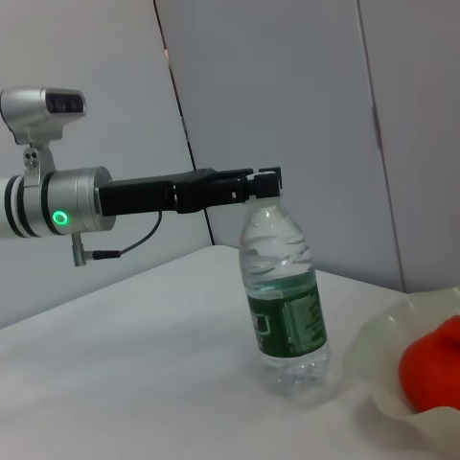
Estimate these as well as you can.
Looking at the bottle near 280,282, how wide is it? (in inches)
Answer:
2.3 inches
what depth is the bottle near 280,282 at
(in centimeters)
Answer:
46.7 centimeters
